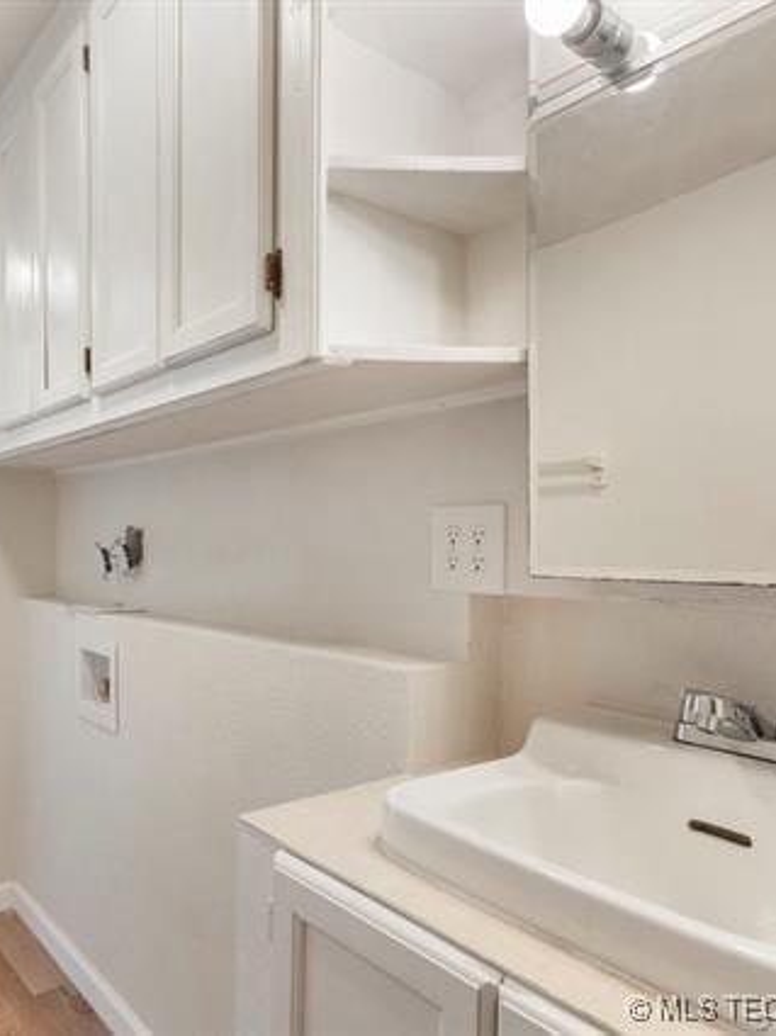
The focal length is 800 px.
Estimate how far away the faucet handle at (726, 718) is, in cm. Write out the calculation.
Edge pixels: (679, 706), (762, 724)
Actual size ≈ 9.3 cm
Apparent size = √((762 - 679)² + (724 - 706)²) = 85 px
Depth = focal length · actual size / apparent size = 800 · 9.3 / 85 = 87.5 cm
